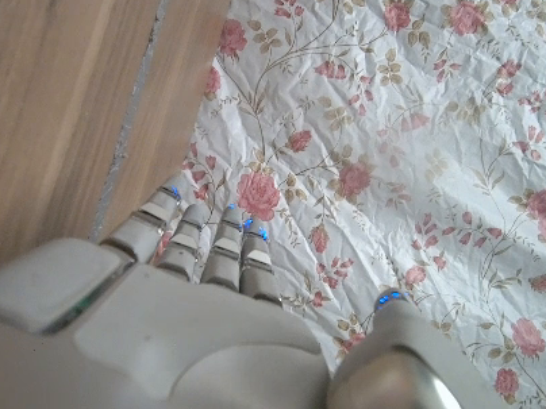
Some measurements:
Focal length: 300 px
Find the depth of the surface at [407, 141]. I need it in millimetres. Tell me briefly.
The surface at [407, 141] has a depth from the camera of 561 mm.
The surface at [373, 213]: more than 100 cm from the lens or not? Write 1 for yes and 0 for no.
0
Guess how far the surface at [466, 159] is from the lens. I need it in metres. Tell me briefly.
The surface at [466, 159] sits 0.58 m from the camera.
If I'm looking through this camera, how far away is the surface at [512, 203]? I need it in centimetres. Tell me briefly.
The range from the camera to the surface at [512, 203] is 59 cm.
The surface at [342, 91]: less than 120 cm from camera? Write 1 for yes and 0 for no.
1
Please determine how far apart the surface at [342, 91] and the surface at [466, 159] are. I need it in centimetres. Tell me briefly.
The distance from the surface at [342, 91] to the surface at [466, 159] is 25 cm.
